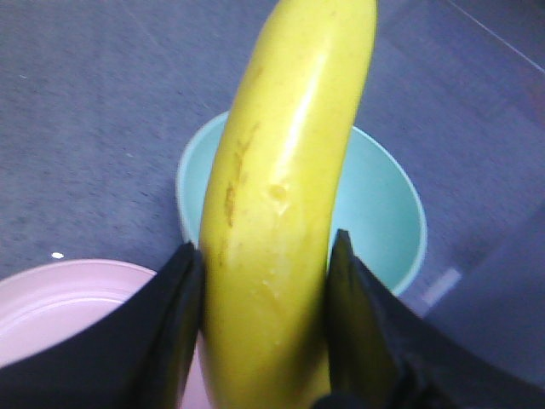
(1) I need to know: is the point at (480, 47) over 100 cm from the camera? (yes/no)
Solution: No.
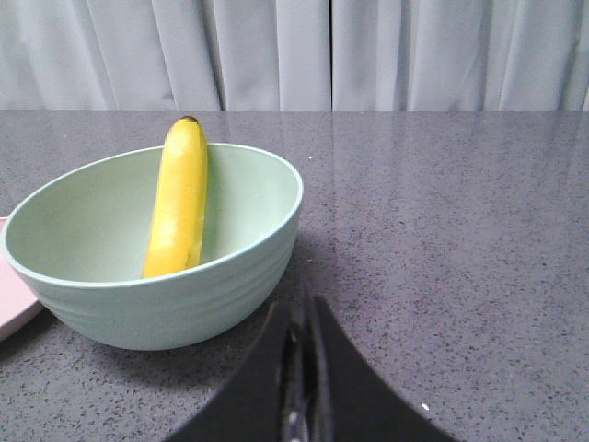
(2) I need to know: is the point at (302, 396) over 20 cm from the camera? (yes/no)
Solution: No.
